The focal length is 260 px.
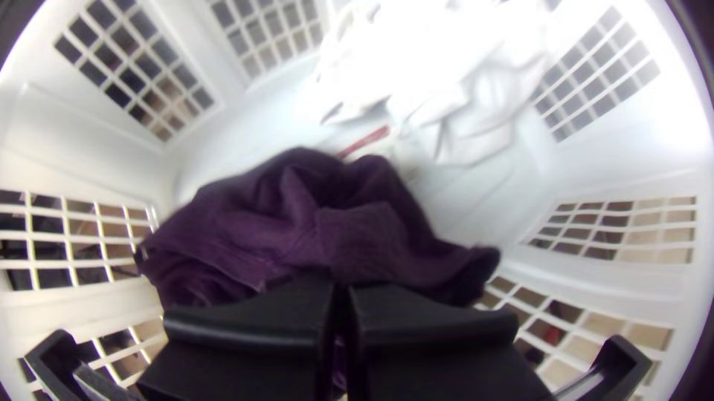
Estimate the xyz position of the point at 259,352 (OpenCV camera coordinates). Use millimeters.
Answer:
(-14, 26, 38)

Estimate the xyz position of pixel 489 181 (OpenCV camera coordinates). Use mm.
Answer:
(162, -26, 242)

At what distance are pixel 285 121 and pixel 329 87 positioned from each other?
6.1 cm

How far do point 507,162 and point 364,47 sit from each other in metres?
0.198

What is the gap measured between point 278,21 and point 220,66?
0.253ft

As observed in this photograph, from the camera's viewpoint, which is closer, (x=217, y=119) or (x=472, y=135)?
(x=472, y=135)

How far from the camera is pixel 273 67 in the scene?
0.263 meters

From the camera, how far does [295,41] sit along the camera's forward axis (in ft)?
0.808

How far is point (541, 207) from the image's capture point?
237 mm

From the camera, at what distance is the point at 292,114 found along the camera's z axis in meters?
0.270

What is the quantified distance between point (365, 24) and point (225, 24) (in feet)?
0.441

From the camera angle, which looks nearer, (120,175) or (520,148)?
(120,175)

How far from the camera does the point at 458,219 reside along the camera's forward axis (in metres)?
0.240

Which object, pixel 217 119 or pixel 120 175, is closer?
pixel 120 175

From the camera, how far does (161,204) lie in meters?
0.250

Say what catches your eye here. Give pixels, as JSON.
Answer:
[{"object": "dark purple bunched cloth", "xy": [297, 201]}, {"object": "white crumpled cloth", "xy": [447, 81]}]

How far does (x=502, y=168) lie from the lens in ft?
0.798

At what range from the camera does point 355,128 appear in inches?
10.45
